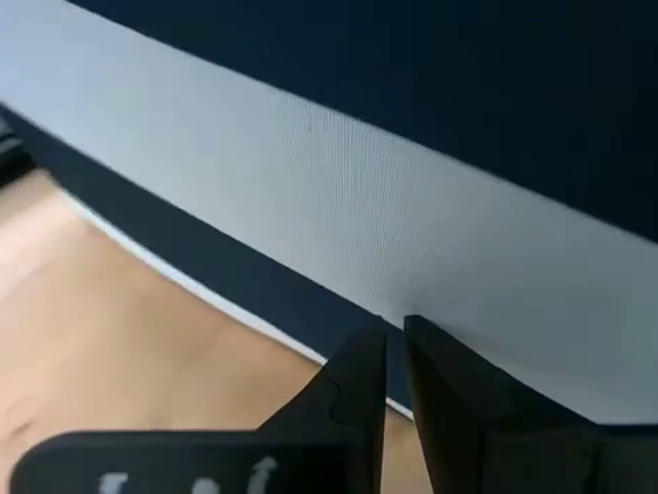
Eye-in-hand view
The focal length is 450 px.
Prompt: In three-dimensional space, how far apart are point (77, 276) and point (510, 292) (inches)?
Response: 8.5 in or so.

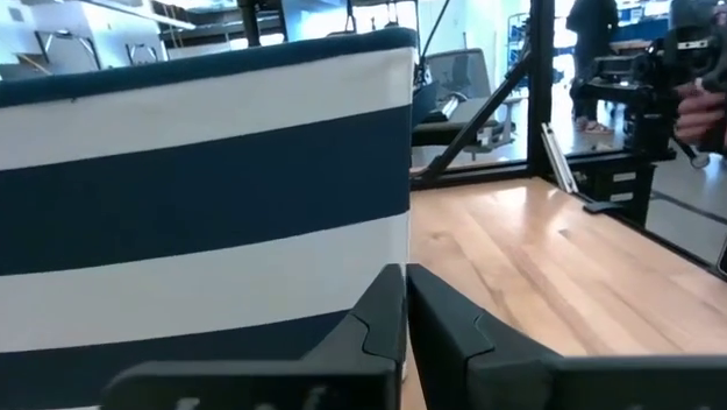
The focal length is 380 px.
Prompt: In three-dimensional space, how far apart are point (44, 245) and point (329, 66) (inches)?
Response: 7.8 in or so.

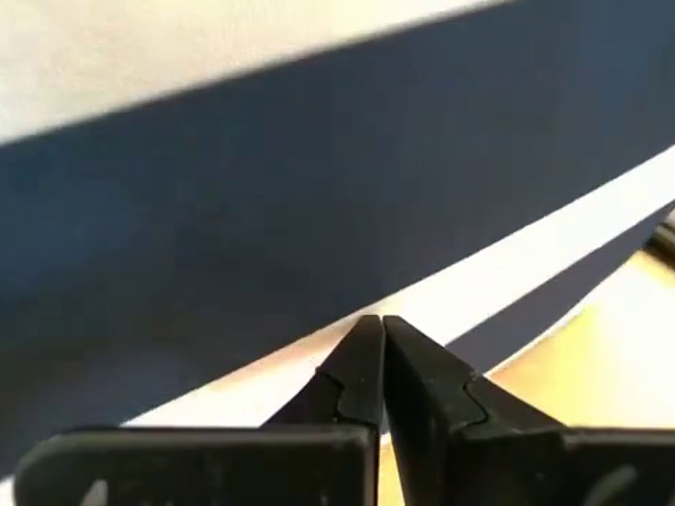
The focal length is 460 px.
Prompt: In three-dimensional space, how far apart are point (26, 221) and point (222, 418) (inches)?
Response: 2.6 in or so.

